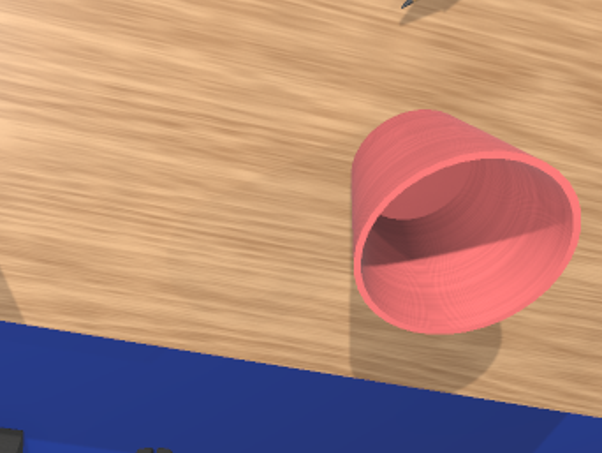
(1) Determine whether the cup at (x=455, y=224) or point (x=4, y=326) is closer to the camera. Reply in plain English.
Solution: Between the cup at (x=455, y=224) and point (x=4, y=326), the one closer to the camera is the cup at (x=455, y=224).
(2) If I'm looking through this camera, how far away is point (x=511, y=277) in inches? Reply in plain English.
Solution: From where the picture was taken, point (x=511, y=277) is about 11.1 inches away.
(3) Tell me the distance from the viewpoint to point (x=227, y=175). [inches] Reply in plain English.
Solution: The distance between the lens and point (x=227, y=175) is 12.1 inches.
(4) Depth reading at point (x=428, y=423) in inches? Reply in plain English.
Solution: Point (x=428, y=423) sits 54.1 inches from the camera.
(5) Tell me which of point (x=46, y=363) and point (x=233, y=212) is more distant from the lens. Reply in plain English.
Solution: Seen from the camera, of point (x=46, y=363) and point (x=233, y=212) the further one is point (x=46, y=363).
